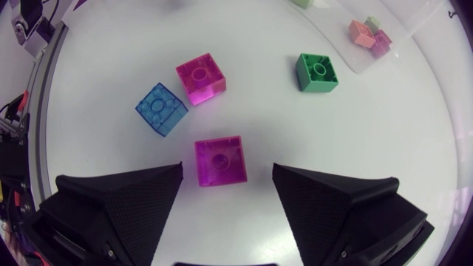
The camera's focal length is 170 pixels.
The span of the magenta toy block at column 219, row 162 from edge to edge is 31 millimetres.
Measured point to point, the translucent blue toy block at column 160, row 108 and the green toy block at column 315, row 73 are 135 millimetres apart.
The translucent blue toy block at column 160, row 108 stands 19 millimetres high.
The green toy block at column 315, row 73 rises 23 millimetres from the table.
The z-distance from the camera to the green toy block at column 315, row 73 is 130 millimetres.
